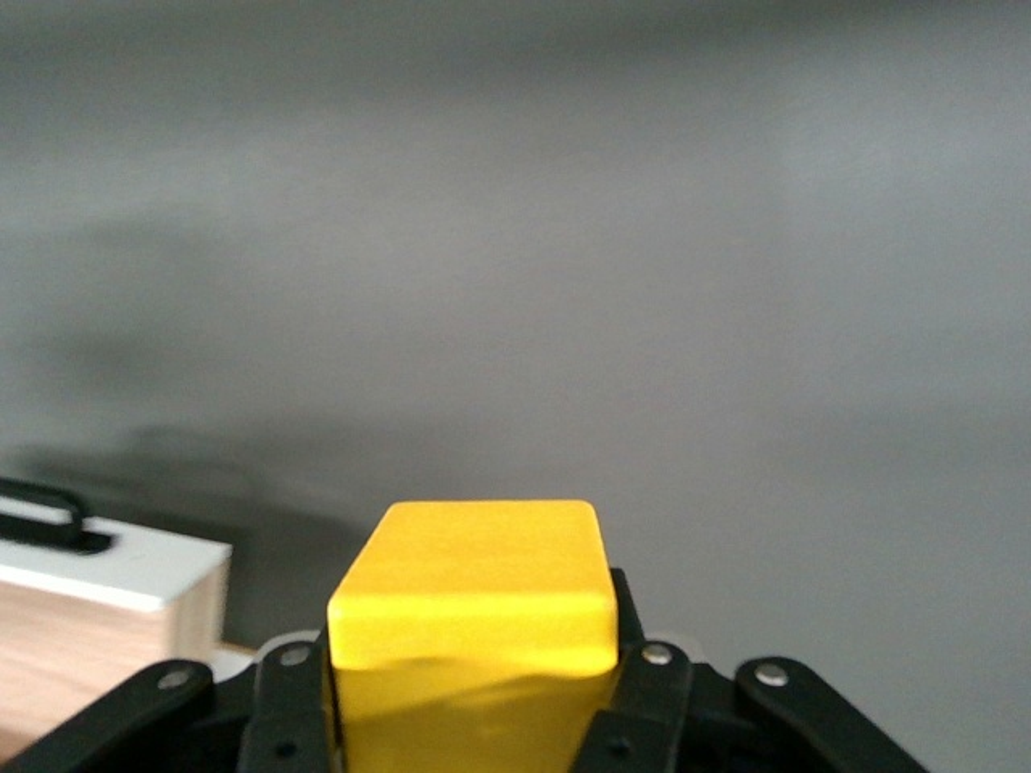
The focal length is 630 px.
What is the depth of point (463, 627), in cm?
10.2
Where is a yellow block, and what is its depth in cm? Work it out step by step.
Location: (474, 607)
Edges: (331, 636), (616, 636)
Apparent size = 616 - 331 = 285 px
Real size ≈ 4.8 cm
Depth = focal length * real size / apparent size = 630 * 4.8 / 285 = 10.6 cm
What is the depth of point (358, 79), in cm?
46.6
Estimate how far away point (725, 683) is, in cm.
11.2
